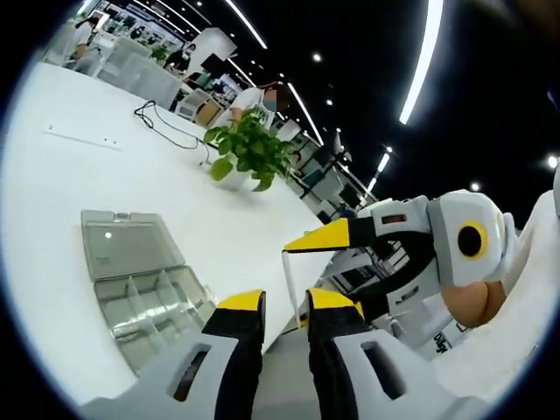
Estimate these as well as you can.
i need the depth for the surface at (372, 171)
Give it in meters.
4.968 meters

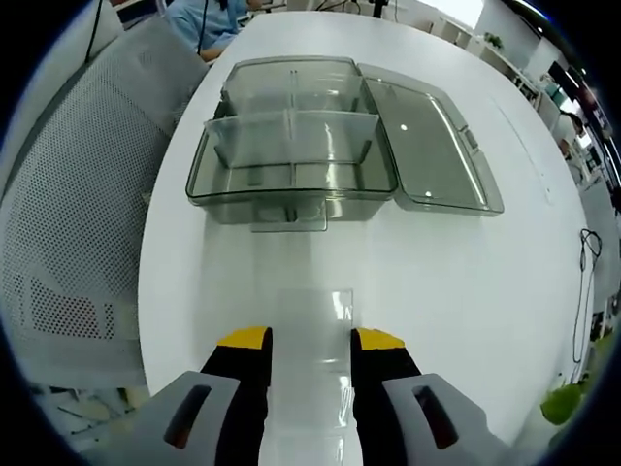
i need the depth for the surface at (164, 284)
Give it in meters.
0.126 meters

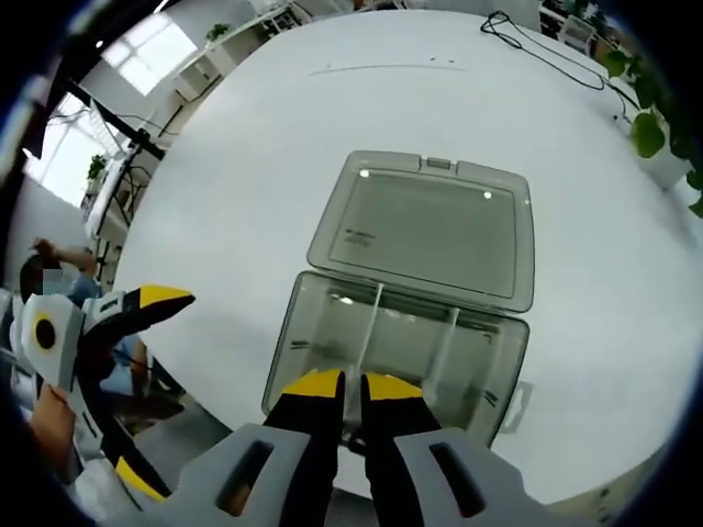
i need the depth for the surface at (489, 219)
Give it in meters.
0.155 meters

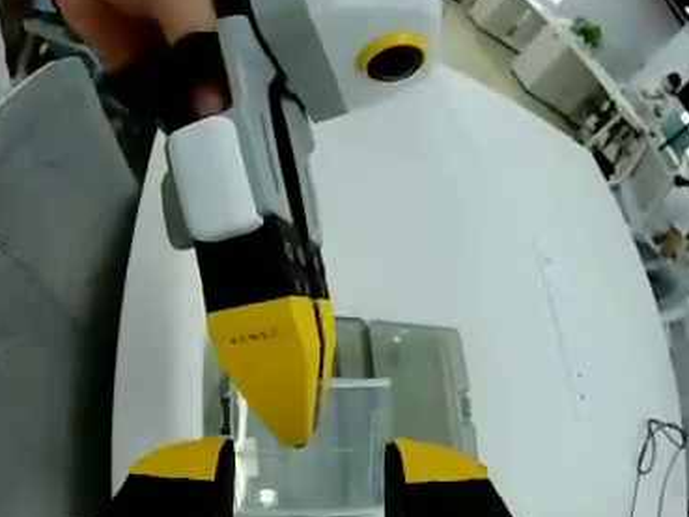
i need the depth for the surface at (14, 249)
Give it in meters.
0.185 meters

